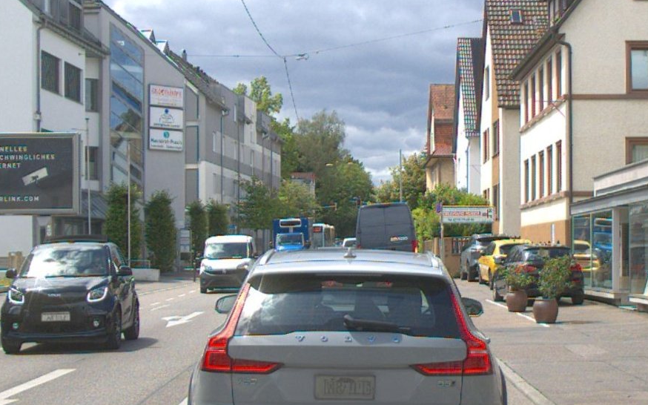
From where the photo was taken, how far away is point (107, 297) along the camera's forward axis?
18.0m

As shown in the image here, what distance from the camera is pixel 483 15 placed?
58.6 meters

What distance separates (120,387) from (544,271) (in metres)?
12.0

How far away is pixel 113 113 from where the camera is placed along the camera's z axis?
60.8 metres

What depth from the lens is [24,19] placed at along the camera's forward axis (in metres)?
51.1

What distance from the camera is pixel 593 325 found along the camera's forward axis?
21608 millimetres

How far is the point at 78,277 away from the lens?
59.8 feet

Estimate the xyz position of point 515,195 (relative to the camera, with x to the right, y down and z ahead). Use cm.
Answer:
(851, -31, 5280)

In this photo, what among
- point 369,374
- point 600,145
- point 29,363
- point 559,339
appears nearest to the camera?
point 369,374

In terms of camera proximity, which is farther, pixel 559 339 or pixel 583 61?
pixel 583 61

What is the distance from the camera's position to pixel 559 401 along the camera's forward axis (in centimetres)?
1161

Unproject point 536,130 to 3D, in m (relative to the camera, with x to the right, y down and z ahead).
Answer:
(7.73, -2.50, 43.29)

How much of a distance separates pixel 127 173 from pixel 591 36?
30.3m

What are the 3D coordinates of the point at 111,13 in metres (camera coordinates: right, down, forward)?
(-10.59, -8.99, 60.88)

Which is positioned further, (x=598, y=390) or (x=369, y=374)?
(x=598, y=390)

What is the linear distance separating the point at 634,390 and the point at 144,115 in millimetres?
51409

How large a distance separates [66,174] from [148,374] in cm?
3082

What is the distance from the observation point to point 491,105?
188 ft

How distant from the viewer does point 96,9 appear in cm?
6079

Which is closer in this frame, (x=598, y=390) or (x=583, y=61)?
(x=598, y=390)

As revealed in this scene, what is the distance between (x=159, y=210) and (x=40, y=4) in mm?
11315

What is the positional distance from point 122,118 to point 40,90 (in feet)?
47.6

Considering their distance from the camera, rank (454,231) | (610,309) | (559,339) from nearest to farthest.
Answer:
(559,339), (610,309), (454,231)
